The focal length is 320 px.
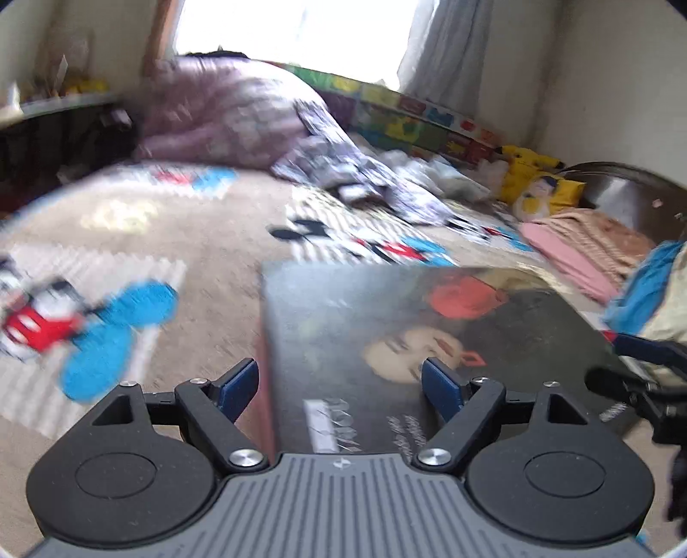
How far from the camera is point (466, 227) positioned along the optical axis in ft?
3.070

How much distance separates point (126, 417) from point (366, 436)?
0.290 ft

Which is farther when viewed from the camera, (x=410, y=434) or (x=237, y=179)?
(x=237, y=179)

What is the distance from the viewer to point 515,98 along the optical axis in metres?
1.450

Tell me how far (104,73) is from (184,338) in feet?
5.519

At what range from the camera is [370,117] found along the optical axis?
4.644ft

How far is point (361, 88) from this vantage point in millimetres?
1308

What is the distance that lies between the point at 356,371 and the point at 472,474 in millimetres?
95

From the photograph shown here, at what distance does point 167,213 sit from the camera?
51.9cm

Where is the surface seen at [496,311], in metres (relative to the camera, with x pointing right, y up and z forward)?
(0.112, -0.018, 0.212)

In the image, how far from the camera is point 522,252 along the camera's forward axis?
0.896 meters

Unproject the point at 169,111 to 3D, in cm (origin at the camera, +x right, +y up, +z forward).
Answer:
(-55.8, 57.1, 82.7)

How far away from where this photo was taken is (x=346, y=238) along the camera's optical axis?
0.599m

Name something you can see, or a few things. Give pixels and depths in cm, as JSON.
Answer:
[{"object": "large flat dark book", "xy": [430, 335], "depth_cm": 17.6}]

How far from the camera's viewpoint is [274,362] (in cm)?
14.1

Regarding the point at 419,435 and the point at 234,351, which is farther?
the point at 234,351

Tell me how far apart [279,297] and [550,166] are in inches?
73.61

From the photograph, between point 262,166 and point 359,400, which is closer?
point 359,400
